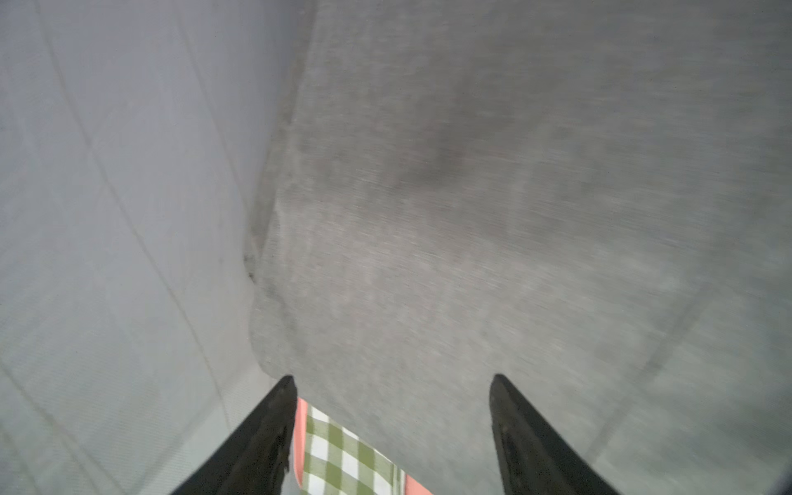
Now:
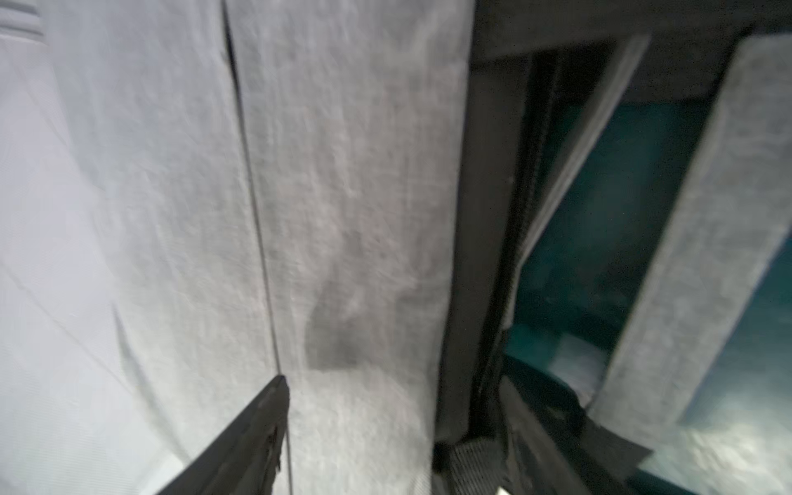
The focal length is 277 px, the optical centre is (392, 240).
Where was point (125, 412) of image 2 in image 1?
[188, 349]
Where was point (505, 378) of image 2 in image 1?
moved
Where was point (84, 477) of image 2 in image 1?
[139, 416]
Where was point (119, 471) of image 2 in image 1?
[172, 414]
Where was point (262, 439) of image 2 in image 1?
on the gripper
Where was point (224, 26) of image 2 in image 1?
out of view
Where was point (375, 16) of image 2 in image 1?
out of view
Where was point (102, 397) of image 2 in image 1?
[170, 329]
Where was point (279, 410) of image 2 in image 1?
on the gripper
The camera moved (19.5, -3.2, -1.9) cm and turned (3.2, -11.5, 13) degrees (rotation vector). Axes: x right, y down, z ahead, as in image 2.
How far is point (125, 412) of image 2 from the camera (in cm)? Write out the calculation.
In image 1: (188, 349)
Lens distortion: small, but non-square pixels can throw off triangulation
Estimated depth: about 32.2 cm
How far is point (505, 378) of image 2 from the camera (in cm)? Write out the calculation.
In image 1: it moved, so can't triangulate
Estimated depth: about 9.2 cm
